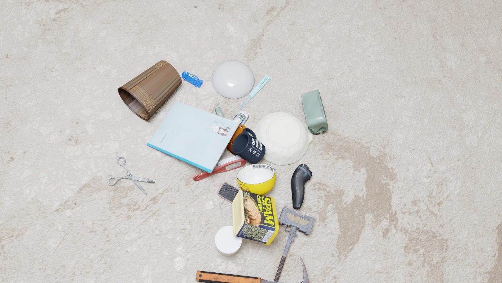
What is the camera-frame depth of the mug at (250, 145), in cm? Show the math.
Edge pixels: (236, 136), (261, 159)
Real size parallel to the image plane ≈ 10.5 cm
Size in pixels = √((261 - 236)² + (159 - 136)²) = 34 px
Focal length ≈ 360 px
Depth = focal length × real size / size in pixels = 360 × 10.5 / 34 = 111.2 cm
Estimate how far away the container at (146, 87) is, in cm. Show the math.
Edge pixels: (128, 108), (171, 65)
Real size parallel to the image plane ≈ 19.5 cm
Size in pixels = √((171 - 128)² + (108 - 65)²) = 61 px
Depth = focal length × real size / size in pixels = 360 × 19.5 / 61 = 115.1 cm
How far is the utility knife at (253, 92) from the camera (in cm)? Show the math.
Edge pixels: (269, 76), (239, 107)
Real size parallel to the image plane ≈ 14.9 cm
Size in pixels = √((269 - 239)² + (107 - 76)²) = 43 px
Depth = focal length × real size / size in pixels = 360 × 14.9 / 43 = 124.7 cm
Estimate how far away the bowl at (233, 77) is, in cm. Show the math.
Edge pixels: (211, 79), (254, 79)
Real size parallel to the image plane ≈ 14.8 cm
Size in pixels = 254 - 211 = 43 px
Depth = focal length × real size / size in pixels = 360 × 14.8 / 43 = 123.9 cm
